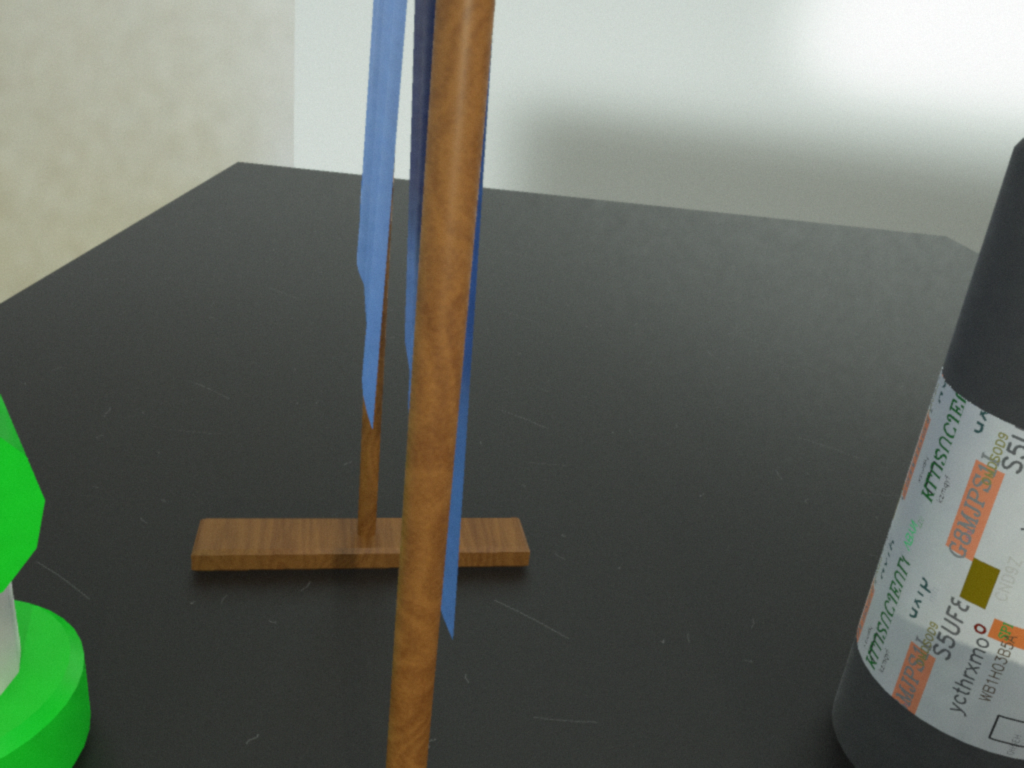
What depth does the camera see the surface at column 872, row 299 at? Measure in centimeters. 97.3
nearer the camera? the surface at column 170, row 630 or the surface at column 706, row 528 surface at column 170, row 630
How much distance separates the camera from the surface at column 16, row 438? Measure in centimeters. 25.1
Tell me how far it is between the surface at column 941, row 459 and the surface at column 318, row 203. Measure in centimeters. 93.6
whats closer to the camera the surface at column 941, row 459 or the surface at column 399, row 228 surface at column 941, row 459
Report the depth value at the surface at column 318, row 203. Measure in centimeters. 111.2
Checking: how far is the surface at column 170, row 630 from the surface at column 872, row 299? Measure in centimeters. 83.2
